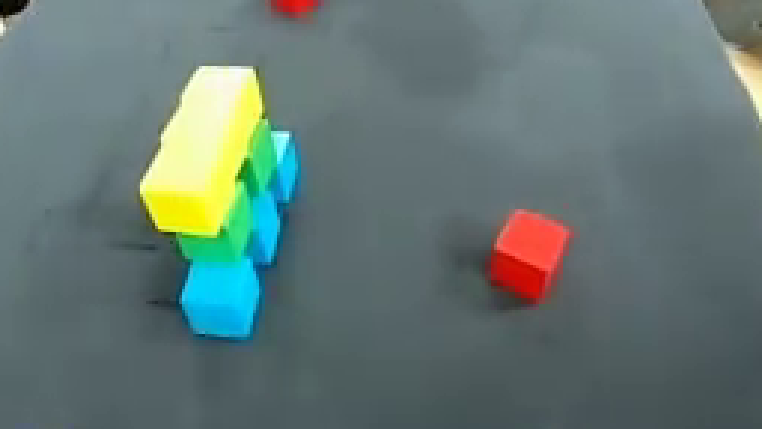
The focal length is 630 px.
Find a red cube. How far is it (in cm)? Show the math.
Pixel: (531, 245)
Edge pixels: (508, 291), (544, 219)
Size in pixels = √((544 - 508)² + (291 - 219)²) = 80 px
True size ≈ 4.1 cm
Depth = focal length × true size / size in pixels = 630 × 4.1 / 80 = 32.3 cm
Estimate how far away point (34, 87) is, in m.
0.501
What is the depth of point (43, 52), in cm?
53.9
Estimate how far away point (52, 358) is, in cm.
32.3
